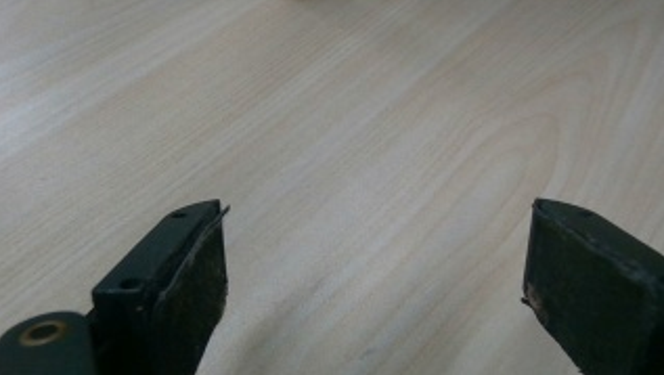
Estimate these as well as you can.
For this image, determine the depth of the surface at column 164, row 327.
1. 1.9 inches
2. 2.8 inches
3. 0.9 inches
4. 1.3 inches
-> 2. 2.8 inches
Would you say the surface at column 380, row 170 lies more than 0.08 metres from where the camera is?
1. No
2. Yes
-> 2. Yes
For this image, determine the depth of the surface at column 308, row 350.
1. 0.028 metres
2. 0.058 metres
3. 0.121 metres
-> 3. 0.121 metres
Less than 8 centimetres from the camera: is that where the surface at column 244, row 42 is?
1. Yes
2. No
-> 2. No
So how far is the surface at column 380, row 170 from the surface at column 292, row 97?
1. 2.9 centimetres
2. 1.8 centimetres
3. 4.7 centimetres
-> 3. 4.7 centimetres
